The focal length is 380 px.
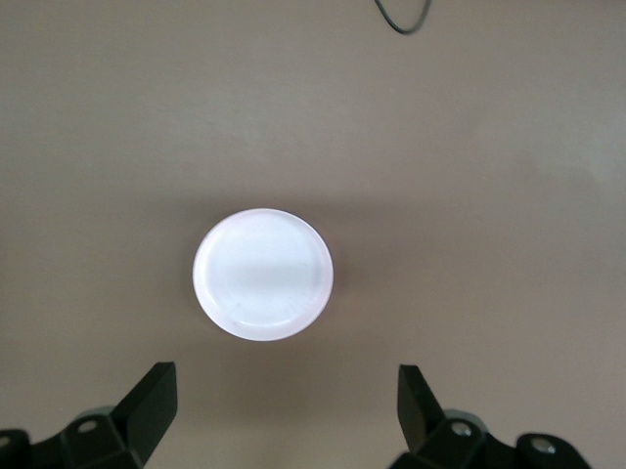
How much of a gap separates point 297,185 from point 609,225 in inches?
18.74

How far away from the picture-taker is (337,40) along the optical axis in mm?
476

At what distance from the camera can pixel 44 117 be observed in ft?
1.495

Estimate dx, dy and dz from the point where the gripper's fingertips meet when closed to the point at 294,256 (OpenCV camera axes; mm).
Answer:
(-17, -32, 358)

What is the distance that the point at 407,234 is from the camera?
1.759 feet

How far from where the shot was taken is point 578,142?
0.537 meters

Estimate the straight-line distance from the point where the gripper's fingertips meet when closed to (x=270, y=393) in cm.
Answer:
43.6

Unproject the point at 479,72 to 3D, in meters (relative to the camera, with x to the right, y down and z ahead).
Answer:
(0.220, -0.219, 0.503)

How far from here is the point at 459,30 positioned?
1.605 feet

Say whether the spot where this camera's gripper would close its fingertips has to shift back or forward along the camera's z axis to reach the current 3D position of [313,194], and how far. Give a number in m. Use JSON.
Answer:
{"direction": "forward", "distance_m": 0.348}

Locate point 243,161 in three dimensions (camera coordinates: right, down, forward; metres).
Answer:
(-0.094, -0.097, 0.493)

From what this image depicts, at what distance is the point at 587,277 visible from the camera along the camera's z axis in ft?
1.903

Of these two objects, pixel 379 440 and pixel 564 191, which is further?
pixel 379 440

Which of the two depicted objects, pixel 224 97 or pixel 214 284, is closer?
pixel 224 97

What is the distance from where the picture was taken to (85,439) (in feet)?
0.330

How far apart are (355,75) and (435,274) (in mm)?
298

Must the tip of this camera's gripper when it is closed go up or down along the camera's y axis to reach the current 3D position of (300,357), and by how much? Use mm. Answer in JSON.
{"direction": "down", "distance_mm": 118}

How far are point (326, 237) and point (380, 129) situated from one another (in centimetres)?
16.3

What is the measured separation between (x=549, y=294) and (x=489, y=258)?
0.393 feet

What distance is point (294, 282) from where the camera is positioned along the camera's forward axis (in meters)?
0.530

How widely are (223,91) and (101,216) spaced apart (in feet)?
0.738

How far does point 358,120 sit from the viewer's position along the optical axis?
499mm

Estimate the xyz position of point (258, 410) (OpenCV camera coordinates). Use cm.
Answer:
(-8.5, 26.1, 56.3)

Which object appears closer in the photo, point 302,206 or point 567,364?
point 302,206

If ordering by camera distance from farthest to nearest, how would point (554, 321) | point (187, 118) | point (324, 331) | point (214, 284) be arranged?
point (554, 321)
point (324, 331)
point (214, 284)
point (187, 118)

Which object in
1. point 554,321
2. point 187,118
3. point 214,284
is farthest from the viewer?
point 554,321

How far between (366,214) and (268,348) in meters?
0.238
